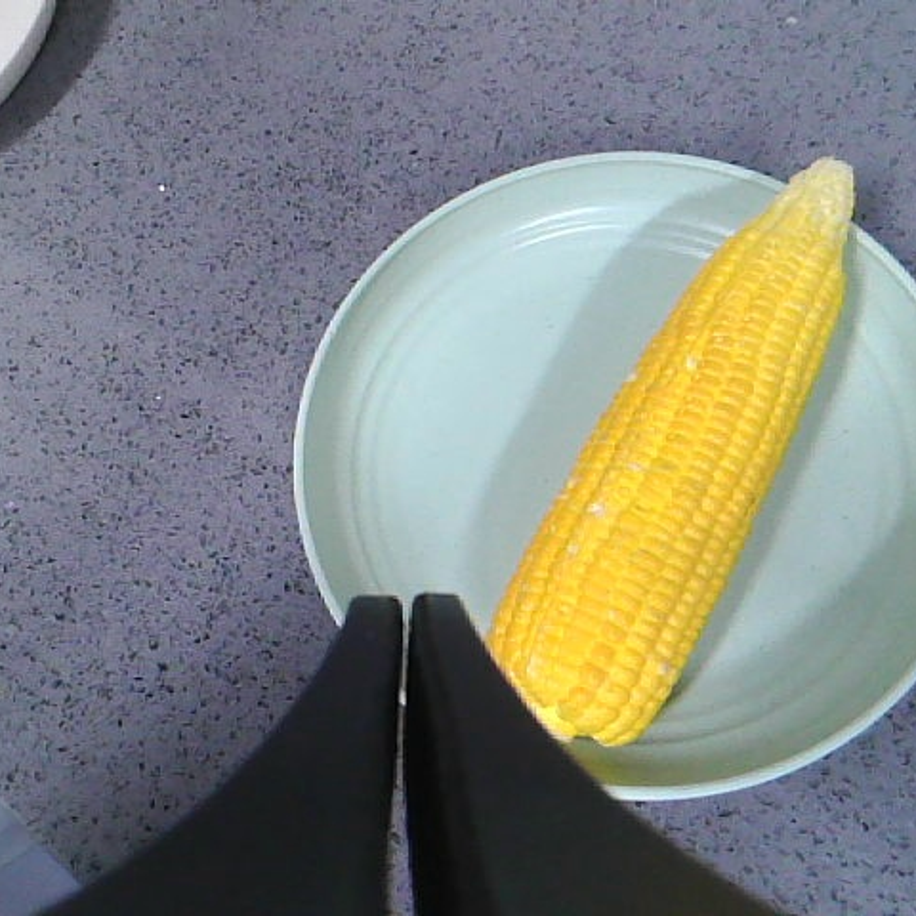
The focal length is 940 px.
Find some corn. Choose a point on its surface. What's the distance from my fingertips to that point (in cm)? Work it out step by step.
Where the fingertips would meet: pixel (414, 663), depth ≈ 12.0 cm
Corn: pixel (623, 573), depth ≈ 22.3 cm
Ahead = object depth - fingertip depth = 22.3 - 12.0 = 10.3 cm
Right of the fingertips ≈ 4.9 cm
Down from the fingertips ≈ 0.4 cm
Straight-line distance = sqrt(ahead^2 + right^2 + down^2) = sqrt(10.3^2 + 4.9^2 + 0.4^2) = 11.4 cm
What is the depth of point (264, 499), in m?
0.300
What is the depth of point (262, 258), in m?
0.331
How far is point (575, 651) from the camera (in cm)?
22.0
